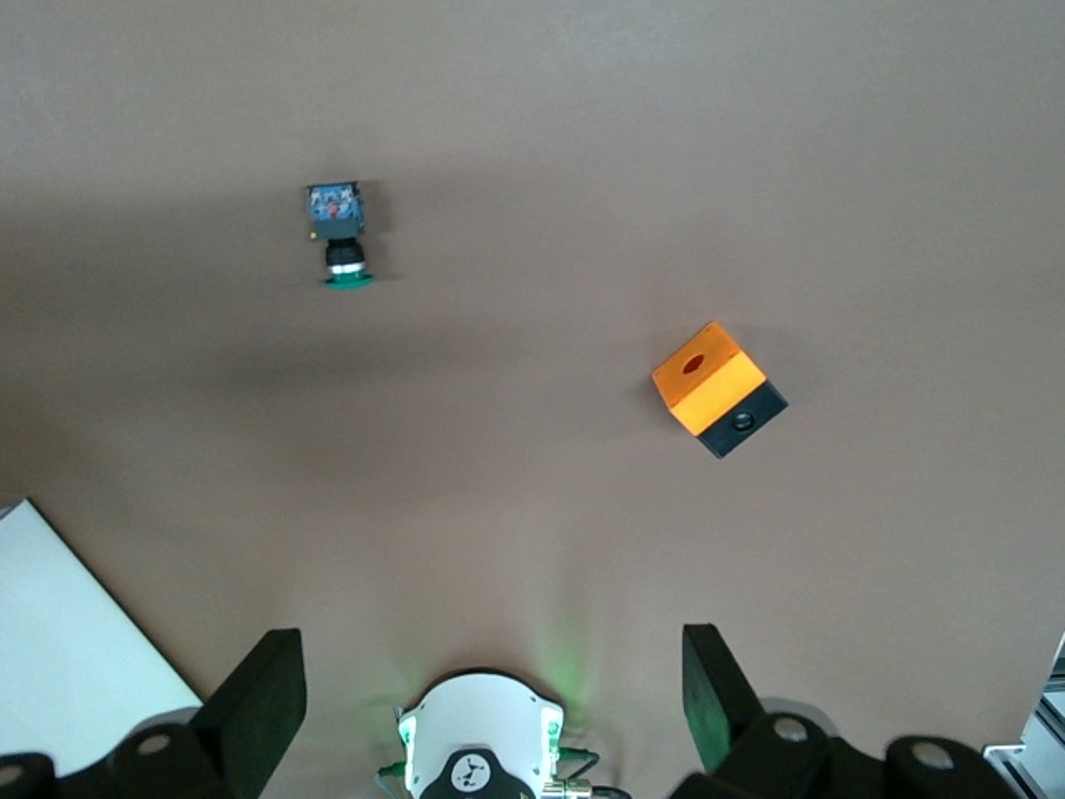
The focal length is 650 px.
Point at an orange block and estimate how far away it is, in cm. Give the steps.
Pixel: (708, 375)
Opposite edges: (670, 410), (742, 348)
Size in pixels = √((742 − 670)² + (410 − 348)²) = 95 px
Physical size ≈ 7.2 cm
Distance from the camera = focal length × physical size / size in pixels = 650 × 7.2 / 95 = 49.3 cm
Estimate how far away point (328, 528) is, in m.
0.626
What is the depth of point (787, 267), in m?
0.536
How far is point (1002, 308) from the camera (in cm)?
56.1
